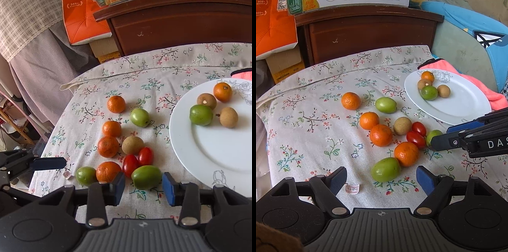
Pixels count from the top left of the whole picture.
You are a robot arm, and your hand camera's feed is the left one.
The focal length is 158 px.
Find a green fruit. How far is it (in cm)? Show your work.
Pixel: (146, 177)
Endpoints: (133, 183), (160, 171)
Size in pixels = sqrt((160 - 133)**2 + (183 - 171)**2) = 30 px
True size ~ 3.4 cm
Distance = focal length * true size / size in pixels = 158 * 3.4 / 30 = 17.9 cm
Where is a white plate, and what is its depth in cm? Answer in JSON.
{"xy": [251, 157], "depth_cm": 15.9}
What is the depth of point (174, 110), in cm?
23.0
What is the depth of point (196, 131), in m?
0.207
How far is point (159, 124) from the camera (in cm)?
24.0
